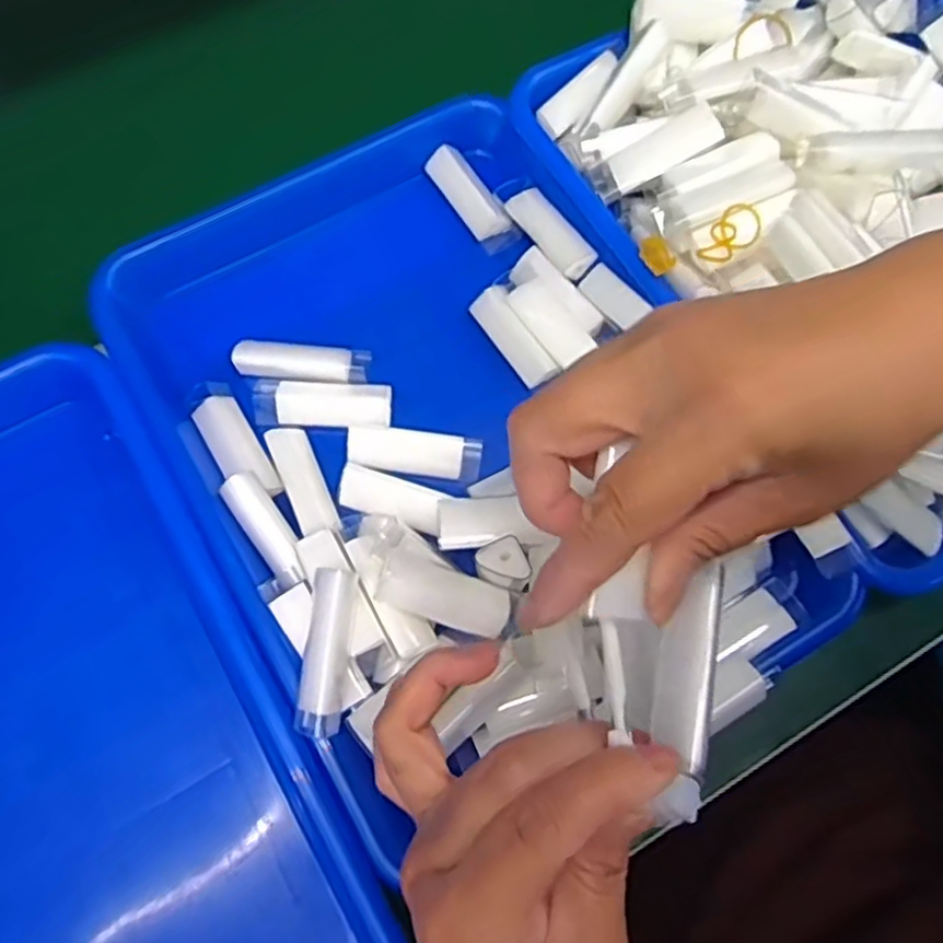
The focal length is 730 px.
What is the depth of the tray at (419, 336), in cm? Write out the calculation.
Edge pixels: (94, 275), (396, 874)
True size ≈ 32.5 cm
Apparent size = sqrt((396 - 94)^2 + (874 - 275)^2) = 671 px
Depth = focal length * true size / apparent size = 730 * 32.5 / 671 = 35.4 cm
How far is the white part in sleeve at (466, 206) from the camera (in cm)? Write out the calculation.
Edge pixels: (434, 151), (507, 247)
True size ≈ 6.7 cm
Apparent size = sqrt((507 - 434)^2 + (247 - 151)^2) = 121 px
Depth = focal length * true size / apparent size = 730 * 6.7 / 121 = 40.4 cm
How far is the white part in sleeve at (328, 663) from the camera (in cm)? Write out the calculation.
Edge pixels: (339, 568), (316, 738)
True size ≈ 6.9 cm
Apparent size = sqrt((339 - 316)^2 + (738 - 568)^2) = 172 px
Depth = focal length * true size / apparent size = 730 * 6.9 / 172 = 29.3 cm
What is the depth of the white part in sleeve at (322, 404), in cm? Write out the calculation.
Edge pixels: (252, 402), (391, 405)
True size ≈ 6.9 cm
Apparent size = sqrt((391 - 252)^2 + (405 - 402)^2) = 139 px
Depth = focal length * true size / apparent size = 730 * 6.9 / 139 = 36.2 cm
